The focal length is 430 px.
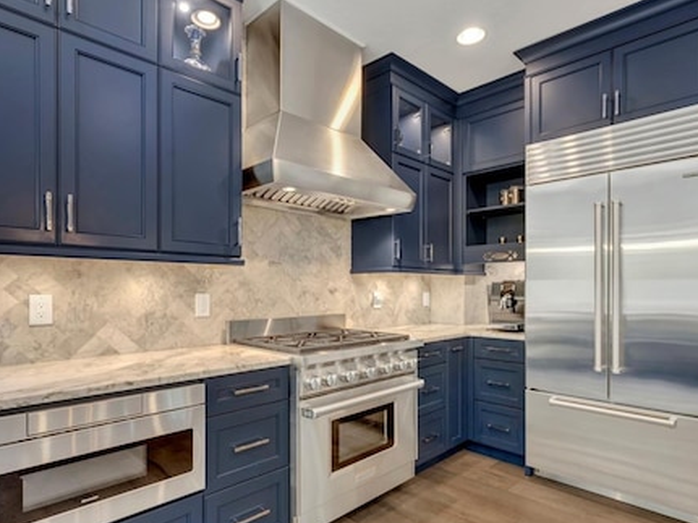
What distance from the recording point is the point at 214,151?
2232mm

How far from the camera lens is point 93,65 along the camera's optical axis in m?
1.86

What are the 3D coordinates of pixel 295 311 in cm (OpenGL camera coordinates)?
(-38, -36, -300)

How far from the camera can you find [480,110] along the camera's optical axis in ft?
11.8

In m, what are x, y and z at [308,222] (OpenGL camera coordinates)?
(-0.29, 0.27, -3.13)

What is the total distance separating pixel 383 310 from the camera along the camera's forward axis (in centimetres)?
364

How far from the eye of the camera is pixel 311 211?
3.04 meters

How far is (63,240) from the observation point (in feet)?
5.74

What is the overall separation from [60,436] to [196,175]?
1273 mm

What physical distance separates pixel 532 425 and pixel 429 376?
2.50 feet

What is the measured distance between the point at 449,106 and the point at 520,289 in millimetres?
1650

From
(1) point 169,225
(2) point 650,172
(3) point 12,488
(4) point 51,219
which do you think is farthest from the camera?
(2) point 650,172

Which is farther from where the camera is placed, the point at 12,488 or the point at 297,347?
the point at 297,347

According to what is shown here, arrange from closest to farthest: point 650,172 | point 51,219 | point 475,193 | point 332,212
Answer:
point 51,219 → point 650,172 → point 332,212 → point 475,193

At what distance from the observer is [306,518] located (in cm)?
210

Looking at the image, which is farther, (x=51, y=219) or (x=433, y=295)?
(x=433, y=295)

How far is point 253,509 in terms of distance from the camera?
1936 millimetres

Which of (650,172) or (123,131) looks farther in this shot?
(650,172)

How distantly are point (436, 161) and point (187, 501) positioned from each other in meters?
2.92

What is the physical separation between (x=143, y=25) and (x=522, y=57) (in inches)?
93.4

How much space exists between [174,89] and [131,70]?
0.19 m

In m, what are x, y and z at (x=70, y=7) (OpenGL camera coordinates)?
(-1.12, 1.01, -1.80)

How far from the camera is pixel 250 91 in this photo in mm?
2670
